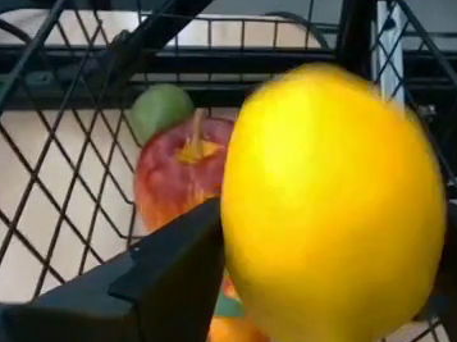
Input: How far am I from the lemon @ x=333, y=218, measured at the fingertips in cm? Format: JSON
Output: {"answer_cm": 3.6}
